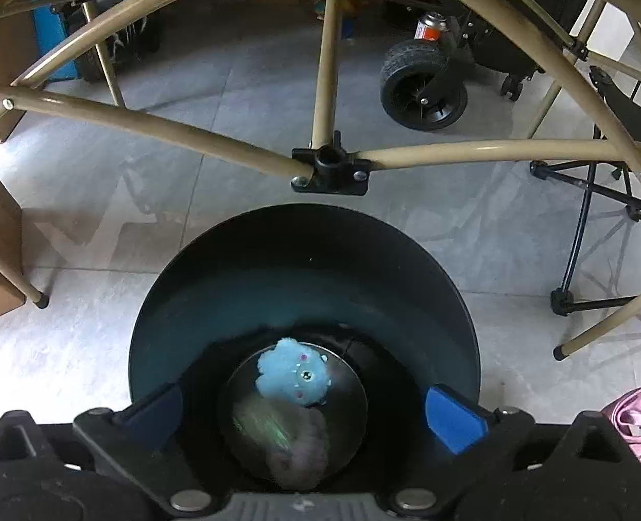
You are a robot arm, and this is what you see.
From the viewpoint of this shot, is the black bin seen at (431, 279) under 6.3 inches away? Answer: no
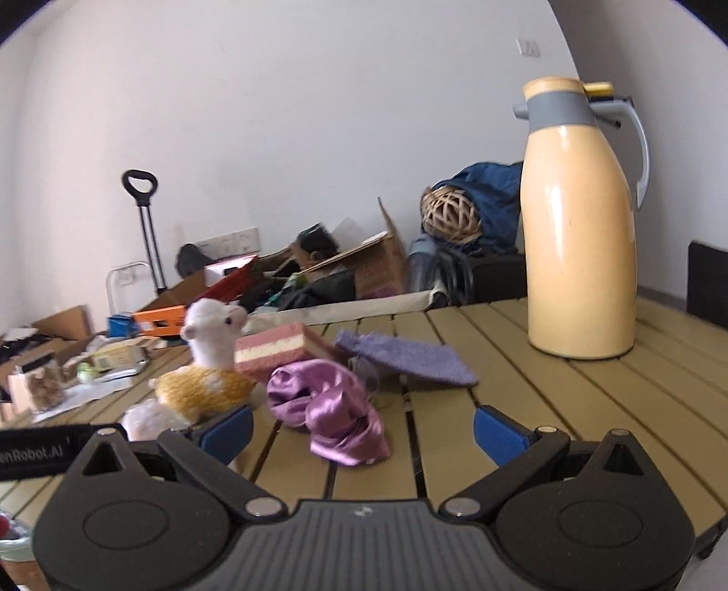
From the viewpoint of this shot, is the crumpled purple satin cloth seen at (330, 412) under 4.2 inches away? Answer: no
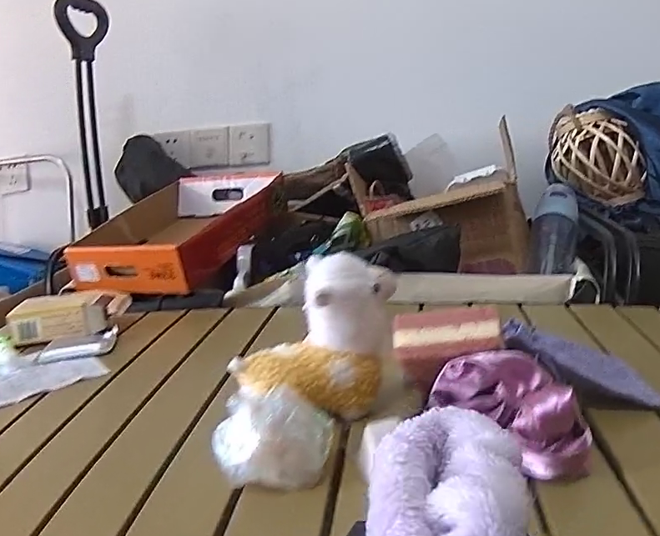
From the viewpoint of this shot, is pixel (245, 496) under 30 inches away? Answer: yes
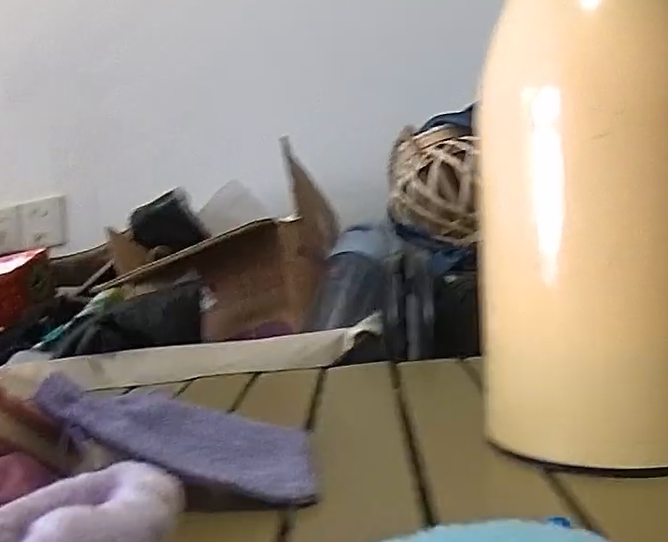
From the viewpoint of this shot, is pixel (212, 369) under 10 inches away? Answer: no
